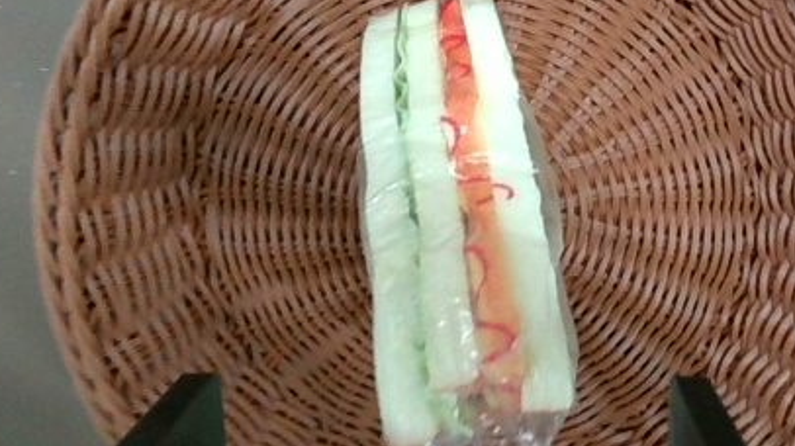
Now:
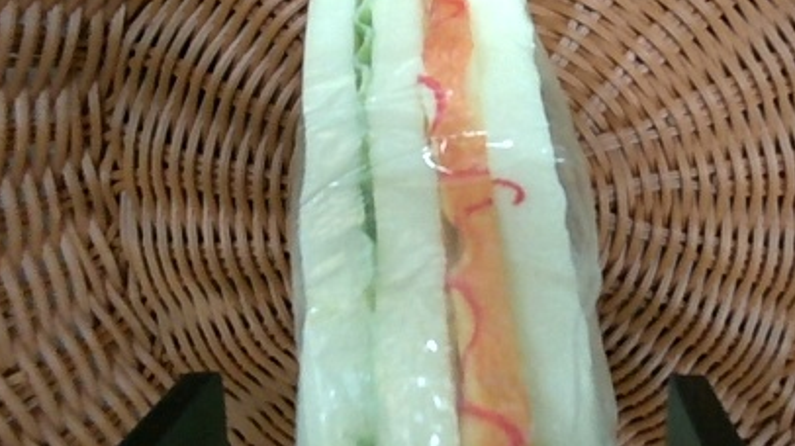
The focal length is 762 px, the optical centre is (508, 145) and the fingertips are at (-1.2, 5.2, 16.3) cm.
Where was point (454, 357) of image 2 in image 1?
[471, 293]
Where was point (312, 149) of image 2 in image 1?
[372, 166]
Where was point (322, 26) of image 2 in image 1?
[370, 82]
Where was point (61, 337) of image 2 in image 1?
[166, 312]
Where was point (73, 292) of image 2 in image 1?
[173, 279]
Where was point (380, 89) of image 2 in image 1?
[415, 125]
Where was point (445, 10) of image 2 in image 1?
[458, 71]
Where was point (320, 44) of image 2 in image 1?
[370, 94]
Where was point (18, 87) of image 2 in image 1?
[143, 125]
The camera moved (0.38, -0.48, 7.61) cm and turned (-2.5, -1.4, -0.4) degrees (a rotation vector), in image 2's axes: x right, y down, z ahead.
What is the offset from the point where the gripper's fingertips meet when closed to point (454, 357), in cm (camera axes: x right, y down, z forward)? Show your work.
In image 1: (471, 293)
Lens distortion: small
With the camera's turn undone = (471, 293) rotated by (2.5, 1.4, 0.4) degrees = (489, 258)
Parallax in y = 258 - 357 = -99 px
Pixels from centre = 258 - 145 = 113 px
Depth = (focal length × move down - pixels from centre × move ahead) / parallax = (762 × (-0.48) - 113 × 7.61) / (-99) = (-365.76 - 859.93) / (-99) = -1225.69 / (-99) = 12.4 cm
Right of the camera = (x - centre x) × depth / focal length = (454 - 508) × 12.4 / 762 = -0.9 cm
Down from the camera = (y - centre y) × depth / focal length = (357 - 145) × 12.4 / 762 = 3.4 cm
From the fingertips = (right, down, depth) - fingertips = (-0.9, 3.4, 12.4) - (-1.2, 5.2, 16.3) = (0.3, -1.8, -3.9) cm
Between the fingers? no
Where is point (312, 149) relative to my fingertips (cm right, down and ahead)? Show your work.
In image 1: (372, 166)
Lens distortion: small
With the camera's turn undone = (372, 166) rotated by (2.5, 1.4, 0.4) degrees = (391, 132)
Parallax in x = 391 - 312 = 79 px
Pixels from centre = 391 - 508 = -117 px
Depth = (focal length × move right - pixels from centre × move ahead) / parallax = (762 × 0.38 - (-117) × 7.61) / 79 = (289.56 - (-890.37)) / 79 = 1179.93 / 79 = 14.9 cm
Right of the camera = (x - centre x) × depth / focal length = (312 - 508) × 14.9 / 762 = -3.8 cm
Down from the camera = (y - centre y) × depth / focal length = (149 - 145) × 14.9 / 762 = 0.1 cm
From the fingertips = (right, down, depth) - fingertips = (-3.8, 0.1, 14.9) - (-1.2, 5.2, 16.3) = (-2.6, -5.1, -1.4) cm
Between the fingers? no
